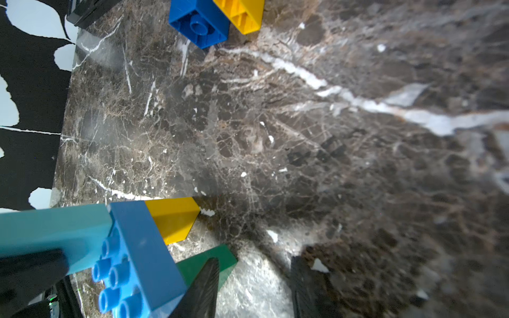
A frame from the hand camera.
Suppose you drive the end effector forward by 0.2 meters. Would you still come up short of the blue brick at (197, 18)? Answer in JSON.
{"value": false}
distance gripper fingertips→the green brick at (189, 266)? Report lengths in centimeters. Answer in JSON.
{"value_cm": 3.8}
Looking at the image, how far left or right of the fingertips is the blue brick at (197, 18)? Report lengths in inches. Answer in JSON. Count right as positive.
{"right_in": -1.6}
